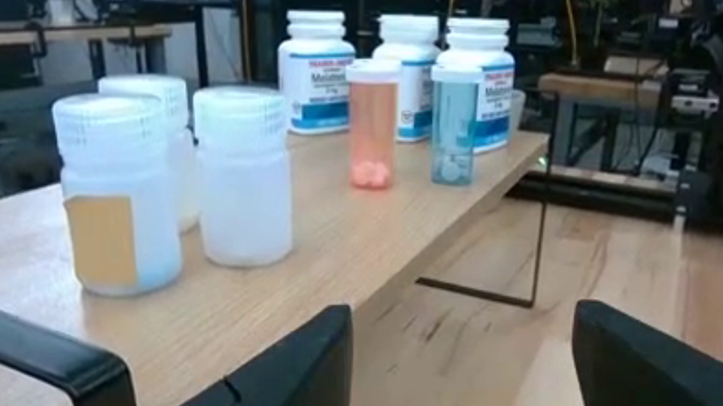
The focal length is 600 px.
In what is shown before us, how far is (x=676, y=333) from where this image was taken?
17.67 inches

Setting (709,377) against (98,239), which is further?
(98,239)

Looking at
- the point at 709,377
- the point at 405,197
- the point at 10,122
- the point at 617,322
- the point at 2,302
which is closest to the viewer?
the point at 709,377

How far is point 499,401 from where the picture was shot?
0.375 m

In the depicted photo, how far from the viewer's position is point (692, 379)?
2.75 inches

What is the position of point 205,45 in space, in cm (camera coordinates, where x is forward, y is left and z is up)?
(390.1, 98.1, 99.9)

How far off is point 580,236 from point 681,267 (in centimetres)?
11.2

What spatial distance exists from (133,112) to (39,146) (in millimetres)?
3054

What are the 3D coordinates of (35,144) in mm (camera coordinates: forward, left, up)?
(2894, 1508, 271)

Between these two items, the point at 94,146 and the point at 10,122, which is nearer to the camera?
the point at 94,146

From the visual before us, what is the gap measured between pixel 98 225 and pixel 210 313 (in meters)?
0.042

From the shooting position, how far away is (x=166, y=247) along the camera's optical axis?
19.7 centimetres

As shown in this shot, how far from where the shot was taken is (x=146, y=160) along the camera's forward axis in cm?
18.3

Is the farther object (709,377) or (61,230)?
(61,230)

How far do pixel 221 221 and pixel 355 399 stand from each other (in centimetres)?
21.0

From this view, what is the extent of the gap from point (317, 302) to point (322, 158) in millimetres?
185

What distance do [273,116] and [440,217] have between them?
0.331 feet

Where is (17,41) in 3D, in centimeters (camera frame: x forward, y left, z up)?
(249.6, 136.4, 64.2)

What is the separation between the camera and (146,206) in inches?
7.30

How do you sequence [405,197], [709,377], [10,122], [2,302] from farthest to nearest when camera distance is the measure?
[10,122]
[405,197]
[2,302]
[709,377]

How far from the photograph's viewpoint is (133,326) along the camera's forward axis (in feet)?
0.594

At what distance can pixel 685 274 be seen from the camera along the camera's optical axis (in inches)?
21.71

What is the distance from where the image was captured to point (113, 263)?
18.5 centimetres
